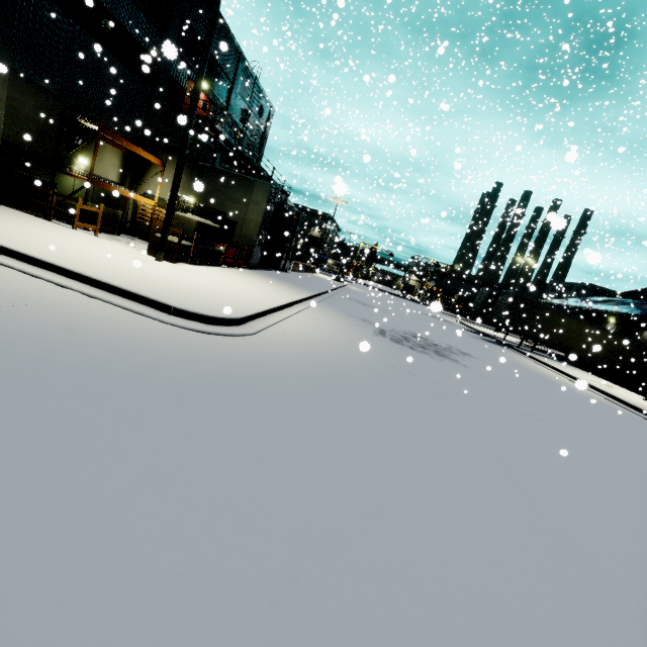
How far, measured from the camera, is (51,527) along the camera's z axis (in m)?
1.92

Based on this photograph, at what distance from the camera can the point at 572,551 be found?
3260mm

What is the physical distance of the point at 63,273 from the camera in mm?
6574

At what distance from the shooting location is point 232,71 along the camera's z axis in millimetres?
24750

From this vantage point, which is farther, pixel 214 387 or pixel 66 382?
pixel 214 387

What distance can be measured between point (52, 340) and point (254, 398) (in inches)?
103

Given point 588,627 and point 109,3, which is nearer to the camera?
point 588,627

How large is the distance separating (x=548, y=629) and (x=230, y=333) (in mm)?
5804

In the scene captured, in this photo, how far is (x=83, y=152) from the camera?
1566cm

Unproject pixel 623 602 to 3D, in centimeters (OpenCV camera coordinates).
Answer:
(260, 242, 281)

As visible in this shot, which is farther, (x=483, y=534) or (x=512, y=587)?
(x=483, y=534)

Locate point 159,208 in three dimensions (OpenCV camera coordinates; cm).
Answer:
(-881, -615, 1734)

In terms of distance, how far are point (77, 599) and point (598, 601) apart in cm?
384

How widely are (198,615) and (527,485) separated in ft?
14.1

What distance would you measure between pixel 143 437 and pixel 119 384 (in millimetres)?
995

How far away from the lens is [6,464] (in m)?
2.21

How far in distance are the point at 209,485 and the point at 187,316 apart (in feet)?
14.5

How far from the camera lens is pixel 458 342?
19.3m

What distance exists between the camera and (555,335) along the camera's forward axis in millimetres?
26047

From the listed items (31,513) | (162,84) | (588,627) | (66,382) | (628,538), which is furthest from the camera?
(162,84)

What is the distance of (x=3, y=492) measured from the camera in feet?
6.63

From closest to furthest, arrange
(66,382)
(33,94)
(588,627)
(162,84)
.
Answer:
(588,627), (66,382), (33,94), (162,84)

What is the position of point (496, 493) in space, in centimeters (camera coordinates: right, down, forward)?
(207, 204, 387)
